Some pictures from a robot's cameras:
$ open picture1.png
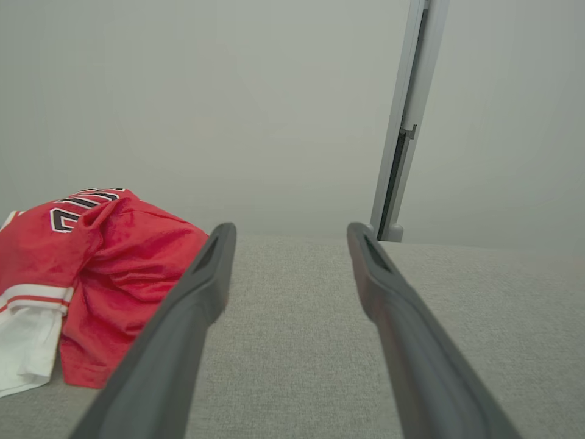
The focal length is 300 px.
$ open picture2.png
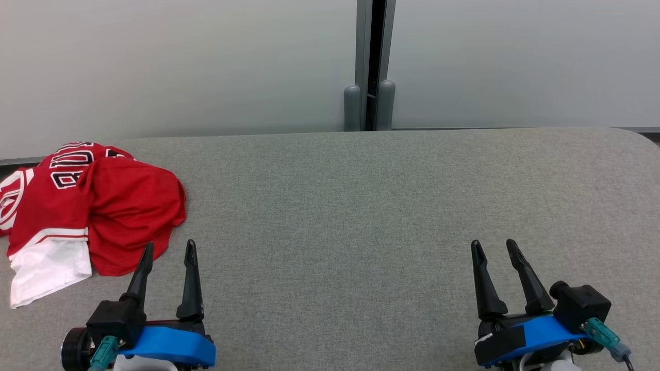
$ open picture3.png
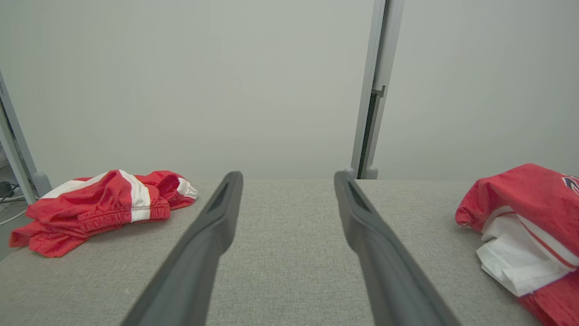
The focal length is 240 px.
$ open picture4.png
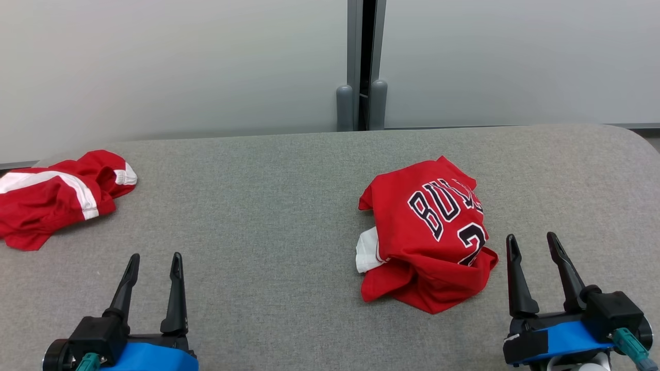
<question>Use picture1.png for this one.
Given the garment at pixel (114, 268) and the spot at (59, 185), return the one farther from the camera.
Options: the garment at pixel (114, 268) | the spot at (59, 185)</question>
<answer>the spot at (59, 185)</answer>
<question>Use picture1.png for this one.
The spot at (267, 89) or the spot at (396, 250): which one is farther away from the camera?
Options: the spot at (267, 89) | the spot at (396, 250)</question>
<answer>the spot at (267, 89)</answer>
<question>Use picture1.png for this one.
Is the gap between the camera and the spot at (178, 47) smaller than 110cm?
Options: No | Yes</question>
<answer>Yes</answer>
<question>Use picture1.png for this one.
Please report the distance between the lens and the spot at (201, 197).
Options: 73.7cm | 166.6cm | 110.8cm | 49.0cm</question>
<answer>73.7cm</answer>
